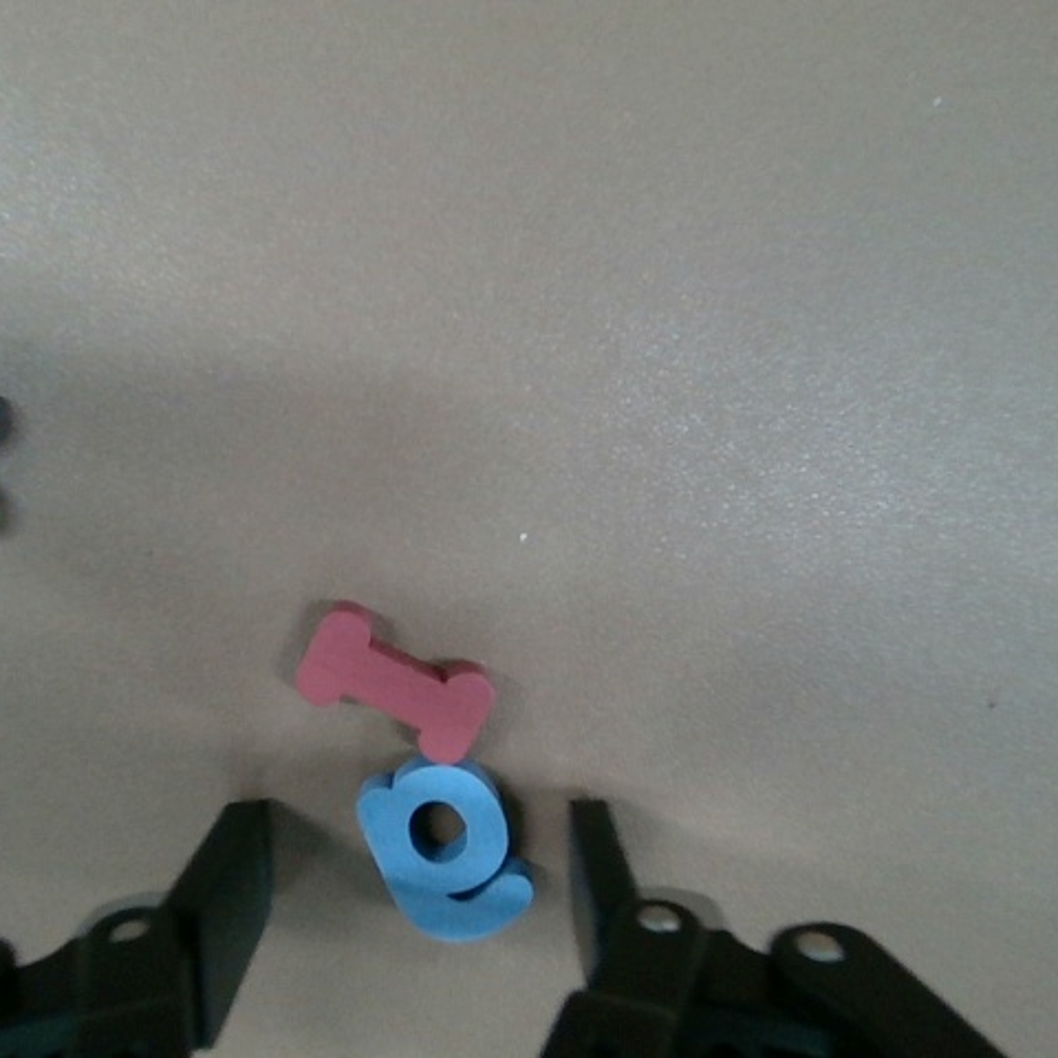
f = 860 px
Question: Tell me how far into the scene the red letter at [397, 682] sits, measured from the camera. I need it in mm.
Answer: ~144 mm

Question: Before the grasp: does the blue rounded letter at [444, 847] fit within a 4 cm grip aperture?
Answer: yes

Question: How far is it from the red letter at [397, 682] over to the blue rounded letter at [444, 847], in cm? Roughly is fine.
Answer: ~3 cm

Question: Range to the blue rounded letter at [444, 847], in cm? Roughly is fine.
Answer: ~15 cm

